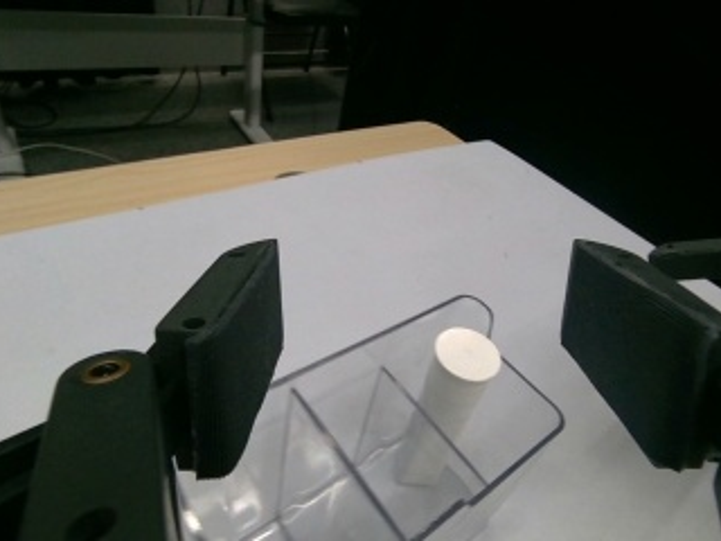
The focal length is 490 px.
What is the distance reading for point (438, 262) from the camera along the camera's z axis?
1.245 ft

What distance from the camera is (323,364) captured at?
16.3 centimetres

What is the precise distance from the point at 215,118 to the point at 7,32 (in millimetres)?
663

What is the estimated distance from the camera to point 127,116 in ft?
5.613

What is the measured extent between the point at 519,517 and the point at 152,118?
1816mm

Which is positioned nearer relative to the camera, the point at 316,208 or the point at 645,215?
the point at 316,208

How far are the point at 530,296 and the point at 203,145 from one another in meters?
1.513

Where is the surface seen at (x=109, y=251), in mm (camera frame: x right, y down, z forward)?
(-164, -13, 328)

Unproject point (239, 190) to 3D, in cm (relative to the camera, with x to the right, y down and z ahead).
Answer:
(-9.8, -6.5, 40.4)

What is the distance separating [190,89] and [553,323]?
1949 mm

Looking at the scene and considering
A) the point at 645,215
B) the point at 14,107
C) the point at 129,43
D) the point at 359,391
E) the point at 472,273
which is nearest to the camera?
the point at 359,391

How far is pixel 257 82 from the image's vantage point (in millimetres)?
1636

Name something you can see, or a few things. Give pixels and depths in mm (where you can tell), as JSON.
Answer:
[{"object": "cylinder", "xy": [454, 400], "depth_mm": 188}, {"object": "box", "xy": [528, 445]}]

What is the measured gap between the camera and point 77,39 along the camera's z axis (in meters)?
1.350

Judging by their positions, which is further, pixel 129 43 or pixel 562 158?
pixel 129 43

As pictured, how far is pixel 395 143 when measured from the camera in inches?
22.21

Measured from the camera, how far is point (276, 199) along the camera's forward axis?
40.2 centimetres

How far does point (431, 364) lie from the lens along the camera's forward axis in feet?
0.632
